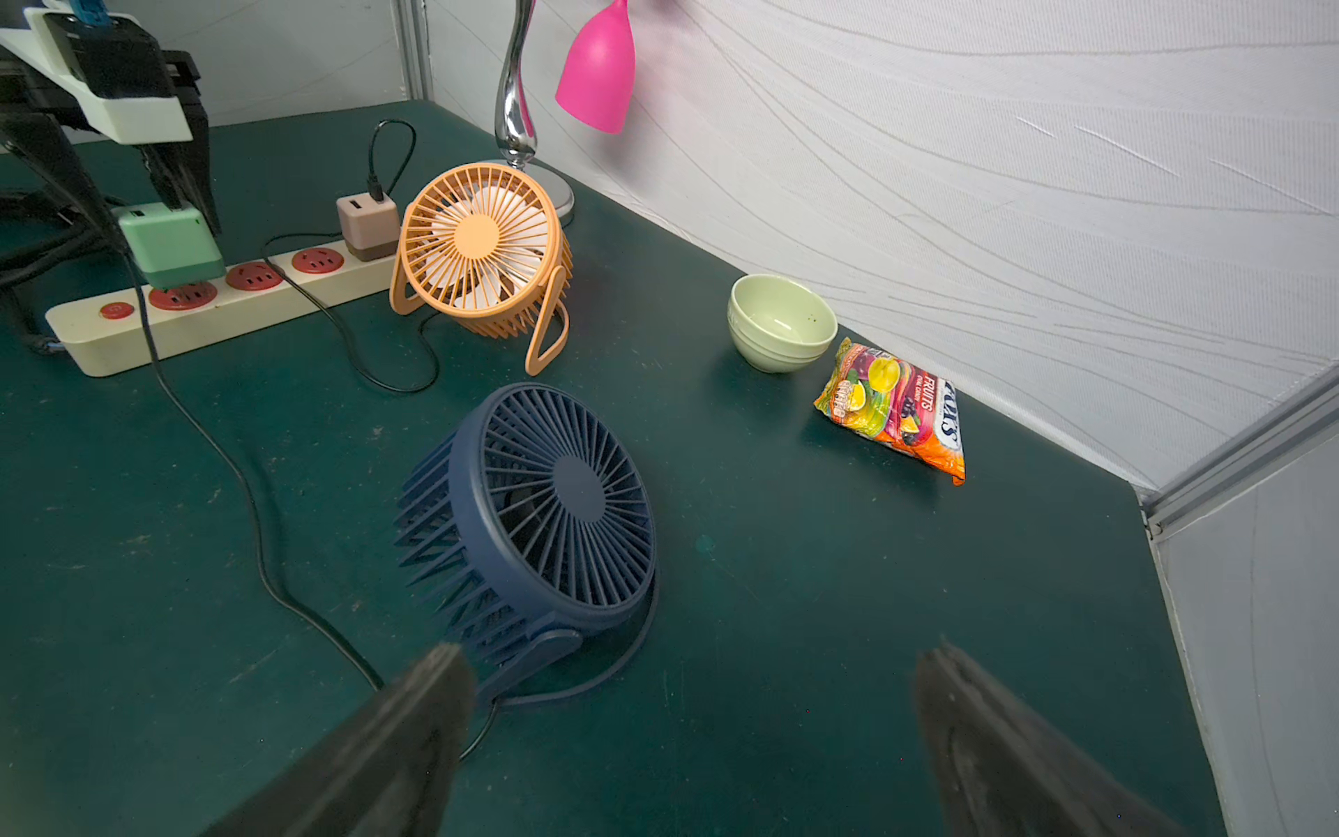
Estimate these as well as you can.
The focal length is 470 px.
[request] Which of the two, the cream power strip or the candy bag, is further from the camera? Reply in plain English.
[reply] Measured from the camera, the farther of the cream power strip and the candy bag is the candy bag.
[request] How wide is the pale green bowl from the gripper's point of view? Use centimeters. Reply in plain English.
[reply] In reality, the pale green bowl is 11.7 cm wide.
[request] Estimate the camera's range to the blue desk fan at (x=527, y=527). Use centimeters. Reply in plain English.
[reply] The camera is separated from the blue desk fan at (x=527, y=527) by 21.6 cm.
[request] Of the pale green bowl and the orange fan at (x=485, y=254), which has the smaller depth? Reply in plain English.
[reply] The nearer to the camera, of the pale green bowl and the orange fan at (x=485, y=254), is the orange fan.
